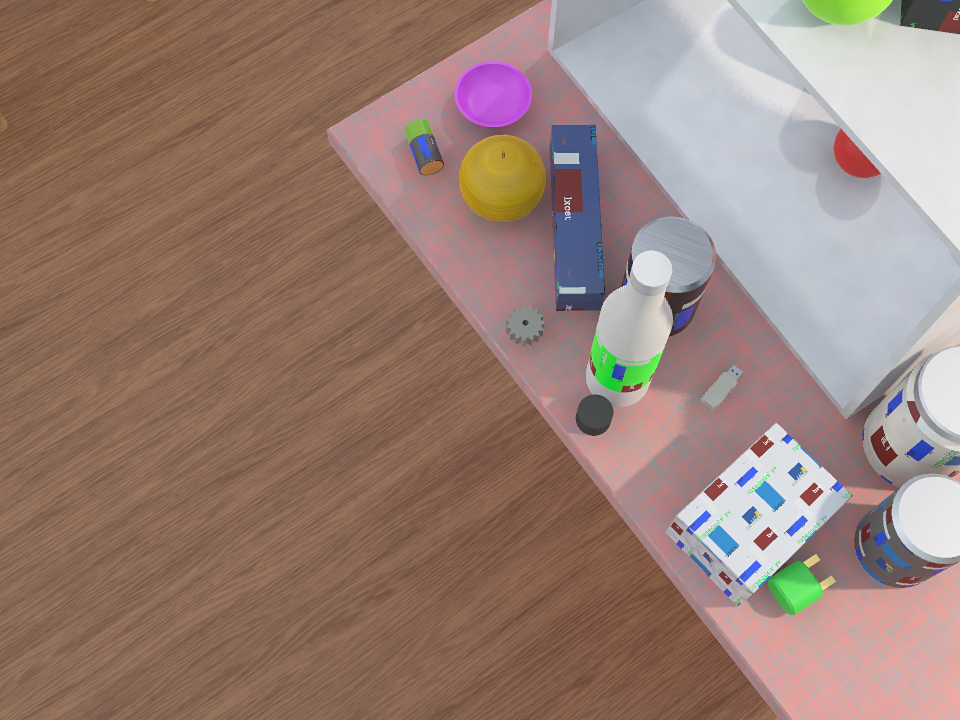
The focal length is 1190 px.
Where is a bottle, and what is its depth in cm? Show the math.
Location: (631, 333)
Opposite edges: (600, 315), (666, 340)
Apparent size = sqrt((666 - 600)^2 + (340 - 315)^2) = 71 px
True size: about 5.7 cm
Distance = focal length * true size / apparent size = 1190 * 5.7 / 71 = 95.5 cm
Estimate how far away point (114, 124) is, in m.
2.163
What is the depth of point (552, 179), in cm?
116.3
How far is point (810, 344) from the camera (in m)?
1.113
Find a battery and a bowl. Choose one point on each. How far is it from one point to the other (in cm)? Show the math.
Battery: pixel (424, 147), depth: about 116.9 cm
Bowl: pixel (493, 94), depth: about 121.8 cm
Difference in the image plane: about 9.3 cm
Depth difference = 121.8 - 116.9 = 4.9 cm
Straight-line distance = sqrt(difference in the image plane^2 + depth difference^2) = sqrt(9.3^2 + 4.9^2) = 10.5 cm
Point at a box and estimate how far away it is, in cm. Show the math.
Location: (576, 218)
Opposite edges: (573, 125), (580, 310)
Apparent size = sqrt((580 - 573)^2 + (310 - 125)^2) = 185 px
True size: about 18.7 cm
Distance = focal length * true size / apparent size = 1190 * 18.7 / 185 = 120.3 cm
